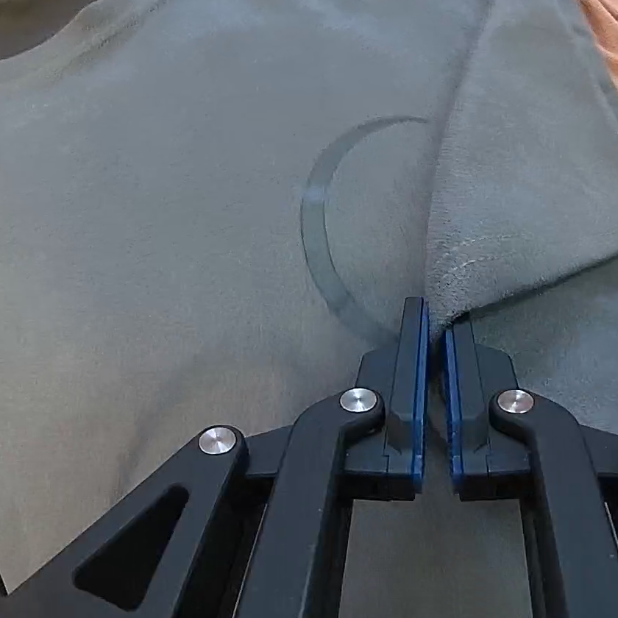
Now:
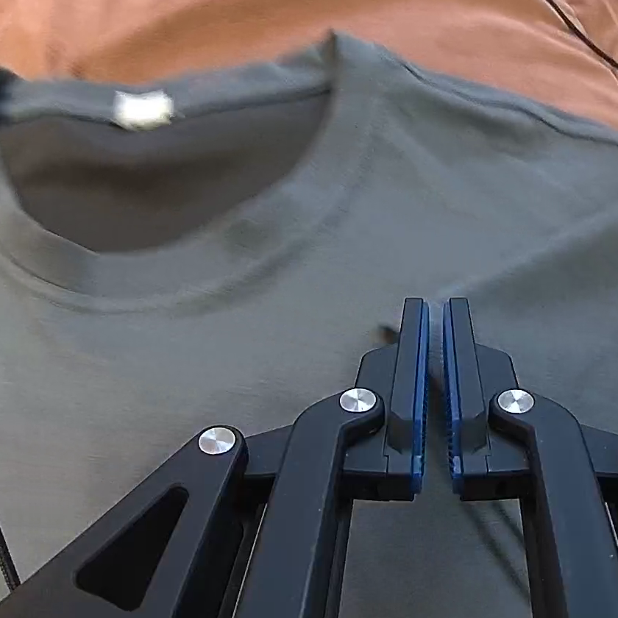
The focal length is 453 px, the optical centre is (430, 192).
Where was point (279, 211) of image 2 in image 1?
[122, 3]
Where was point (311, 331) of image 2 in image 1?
[131, 76]
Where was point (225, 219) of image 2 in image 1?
[83, 16]
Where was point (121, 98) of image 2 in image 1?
out of view
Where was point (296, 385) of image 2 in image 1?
[113, 115]
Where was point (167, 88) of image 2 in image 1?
out of view
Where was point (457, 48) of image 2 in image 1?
out of view
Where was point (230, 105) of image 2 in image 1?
out of view
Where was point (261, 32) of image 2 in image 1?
out of view
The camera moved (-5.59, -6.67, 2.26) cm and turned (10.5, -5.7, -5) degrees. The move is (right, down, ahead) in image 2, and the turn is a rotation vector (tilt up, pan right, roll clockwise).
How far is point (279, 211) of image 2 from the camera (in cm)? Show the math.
Same point in image 1: (122, 3)
Lens distortion: too large to triangulate
Estimated depth ≈ 14.6 cm
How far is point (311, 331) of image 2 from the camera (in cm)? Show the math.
Same point in image 1: (131, 76)
Lens distortion: too large to triangulate
Estimated depth ≈ 12.8 cm
